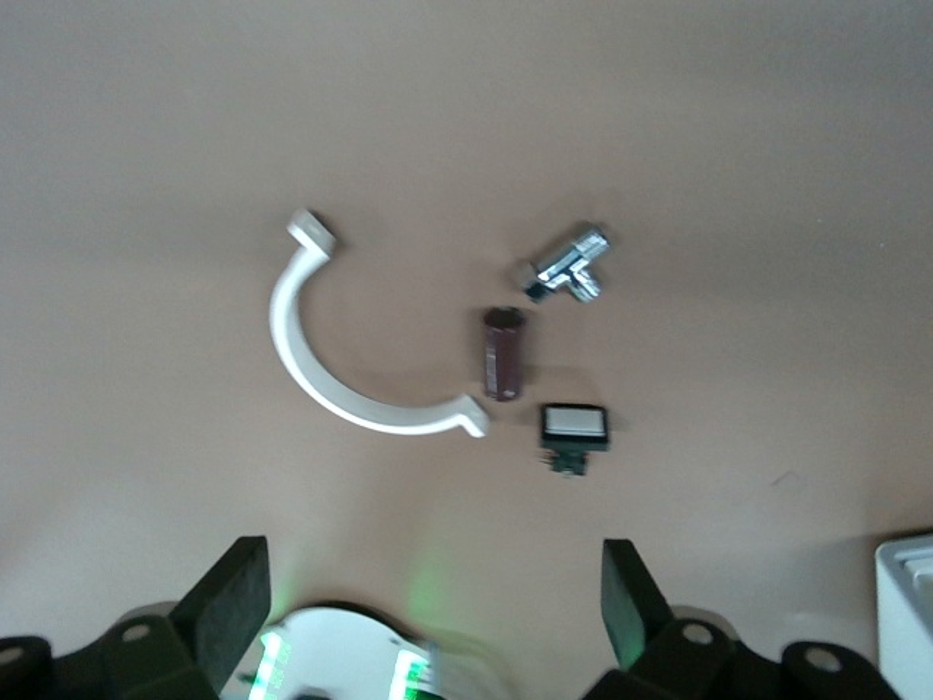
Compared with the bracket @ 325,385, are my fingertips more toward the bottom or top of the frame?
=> Bottom.
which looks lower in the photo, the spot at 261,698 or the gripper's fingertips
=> The spot at 261,698.
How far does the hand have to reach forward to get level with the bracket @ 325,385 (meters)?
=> 0.262m.
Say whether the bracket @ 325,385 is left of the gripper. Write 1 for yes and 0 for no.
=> 1
